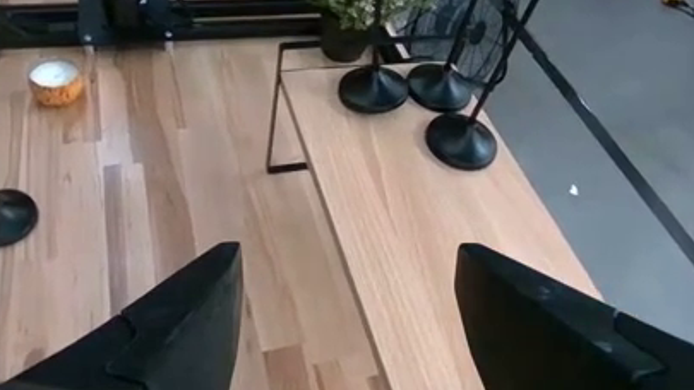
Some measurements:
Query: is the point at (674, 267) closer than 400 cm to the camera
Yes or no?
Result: Yes.
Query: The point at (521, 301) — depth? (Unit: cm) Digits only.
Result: 8
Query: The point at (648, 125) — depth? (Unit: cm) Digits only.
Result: 232
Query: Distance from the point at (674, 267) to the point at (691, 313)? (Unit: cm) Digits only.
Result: 16
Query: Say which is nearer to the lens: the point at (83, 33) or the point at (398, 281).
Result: point at (398, 281)
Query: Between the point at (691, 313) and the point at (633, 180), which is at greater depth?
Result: point at (633, 180)
